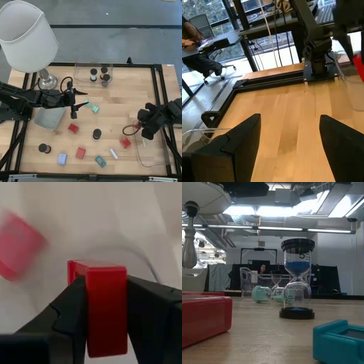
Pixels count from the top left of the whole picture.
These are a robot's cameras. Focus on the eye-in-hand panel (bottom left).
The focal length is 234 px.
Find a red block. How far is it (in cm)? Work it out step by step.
Location: (107, 306)
Opposite edges: (97, 265), (97, 357)
Size in pixels = 357 - 265 = 92 px
Actual size ≈ 3.4 cm
Distance = focal length · actual size / size in pixels = 234 · 3.4 / 92 = 8.6 cm
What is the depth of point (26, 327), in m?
0.060
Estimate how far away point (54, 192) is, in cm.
25.1
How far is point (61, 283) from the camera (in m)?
0.245
